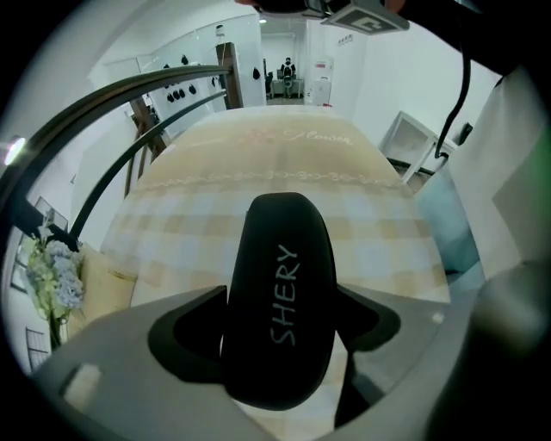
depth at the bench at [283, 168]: 0.195 m
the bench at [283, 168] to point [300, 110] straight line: 0.382 m
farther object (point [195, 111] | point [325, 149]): point [195, 111]
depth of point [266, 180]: 0.182 m
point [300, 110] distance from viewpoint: 0.383 m
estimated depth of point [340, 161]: 0.202 m
